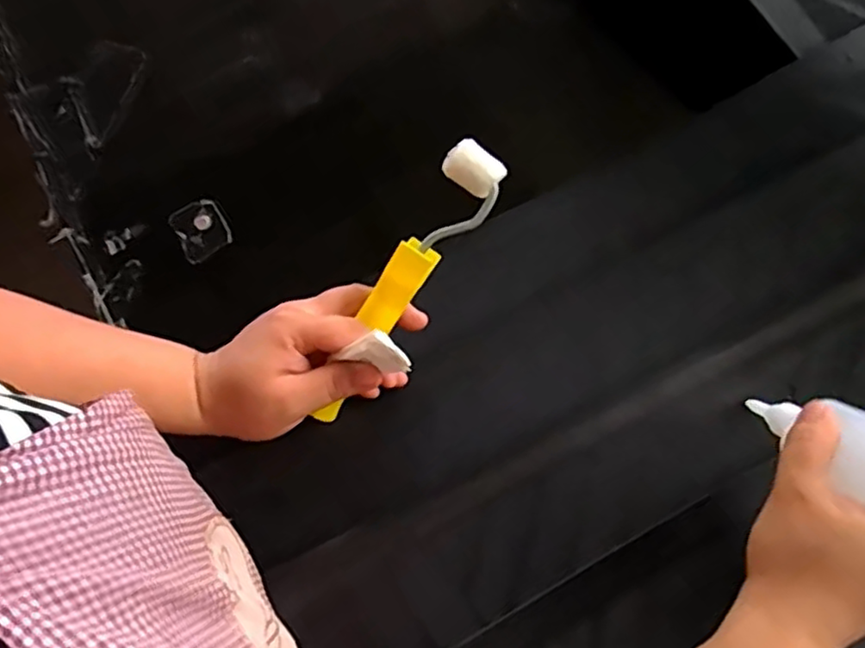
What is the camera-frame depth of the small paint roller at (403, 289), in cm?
42.6
